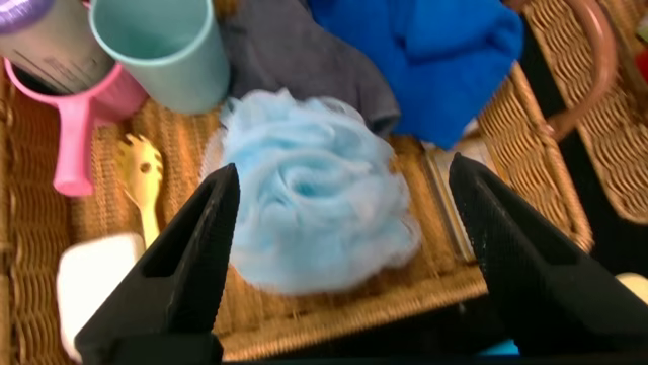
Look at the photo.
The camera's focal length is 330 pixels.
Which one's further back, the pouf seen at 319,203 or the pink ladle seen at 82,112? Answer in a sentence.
Looking at the pouf seen at 319,203 and the pink ladle seen at 82,112, the one further back is the pink ladle.
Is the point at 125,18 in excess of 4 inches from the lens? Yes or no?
Yes.
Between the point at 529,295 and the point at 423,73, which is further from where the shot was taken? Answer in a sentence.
Comparing the point at 529,295 and the point at 423,73, the more distant object is the point at 423,73.
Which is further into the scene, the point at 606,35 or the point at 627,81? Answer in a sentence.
Of the two, the point at 606,35 and the point at 627,81, the farther is the point at 627,81.
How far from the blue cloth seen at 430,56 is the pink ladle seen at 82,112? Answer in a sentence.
The distance from the pink ladle seen at 82,112 to the blue cloth seen at 430,56 is 10 inches.
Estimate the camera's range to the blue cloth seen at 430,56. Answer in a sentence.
Seen from the camera, the blue cloth seen at 430,56 lies at a depth of 10 inches.
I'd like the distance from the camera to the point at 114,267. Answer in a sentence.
The camera sees the point at 114,267 at a depth of 9 inches.
